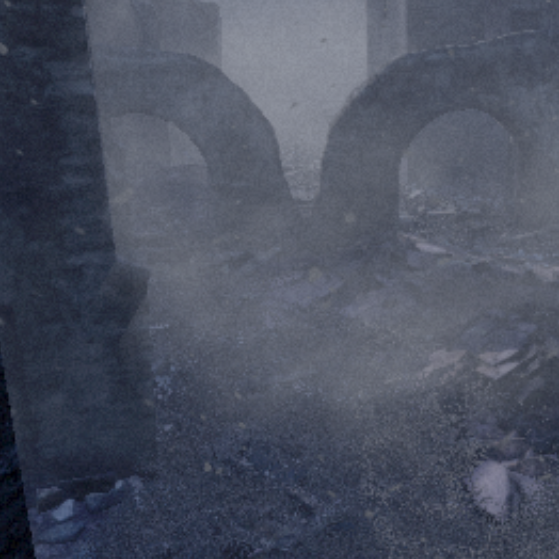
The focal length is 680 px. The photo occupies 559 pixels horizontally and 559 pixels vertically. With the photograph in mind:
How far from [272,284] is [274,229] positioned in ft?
8.12

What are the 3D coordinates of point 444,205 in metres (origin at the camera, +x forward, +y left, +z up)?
(16.56, -4.17, 1.89)

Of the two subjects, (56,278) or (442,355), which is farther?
(442,355)

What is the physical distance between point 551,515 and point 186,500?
3.11 metres

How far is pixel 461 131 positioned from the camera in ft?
62.9

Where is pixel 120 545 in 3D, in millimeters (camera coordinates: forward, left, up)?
(6395, 1282, -2169)

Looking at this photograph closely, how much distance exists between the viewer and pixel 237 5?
128 feet

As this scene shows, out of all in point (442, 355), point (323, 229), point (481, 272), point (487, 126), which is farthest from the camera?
point (487, 126)

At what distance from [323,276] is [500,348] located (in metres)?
3.88

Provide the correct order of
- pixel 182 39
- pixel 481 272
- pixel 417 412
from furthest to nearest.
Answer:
pixel 182 39 > pixel 481 272 > pixel 417 412

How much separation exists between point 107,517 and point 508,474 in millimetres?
3790

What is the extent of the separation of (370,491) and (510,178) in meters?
11.9

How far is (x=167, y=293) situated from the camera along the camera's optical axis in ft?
37.9

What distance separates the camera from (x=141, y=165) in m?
21.0

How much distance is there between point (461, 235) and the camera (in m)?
13.9

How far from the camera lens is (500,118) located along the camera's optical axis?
42.5 ft

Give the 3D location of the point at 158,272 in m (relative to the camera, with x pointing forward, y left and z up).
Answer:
(12.90, 2.11, 0.24)

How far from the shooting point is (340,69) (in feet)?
125

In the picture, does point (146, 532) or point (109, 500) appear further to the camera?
point (109, 500)

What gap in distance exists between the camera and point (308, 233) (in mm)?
13084

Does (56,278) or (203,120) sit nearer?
(56,278)

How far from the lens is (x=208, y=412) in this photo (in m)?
8.00

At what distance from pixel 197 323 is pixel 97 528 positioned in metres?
4.01
